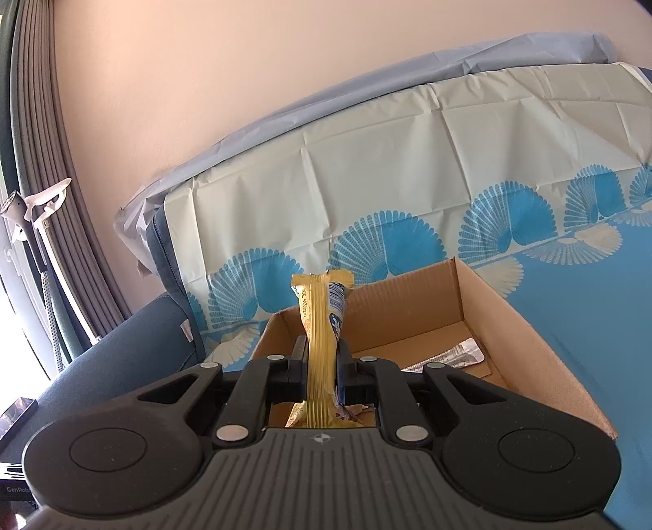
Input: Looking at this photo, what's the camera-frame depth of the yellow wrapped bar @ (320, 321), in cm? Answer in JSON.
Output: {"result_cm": 13.4}
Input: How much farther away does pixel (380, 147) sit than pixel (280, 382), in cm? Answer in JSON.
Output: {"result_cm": 52.7}
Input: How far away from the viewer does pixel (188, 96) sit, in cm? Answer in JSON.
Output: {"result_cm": 77.3}
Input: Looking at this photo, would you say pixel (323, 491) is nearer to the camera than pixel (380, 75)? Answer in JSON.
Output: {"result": true}
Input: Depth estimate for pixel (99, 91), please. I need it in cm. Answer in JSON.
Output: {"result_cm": 77.5}
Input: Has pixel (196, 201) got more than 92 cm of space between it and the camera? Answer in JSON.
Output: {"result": false}
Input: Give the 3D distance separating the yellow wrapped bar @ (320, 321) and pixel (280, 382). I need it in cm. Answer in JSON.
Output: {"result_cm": 4.6}
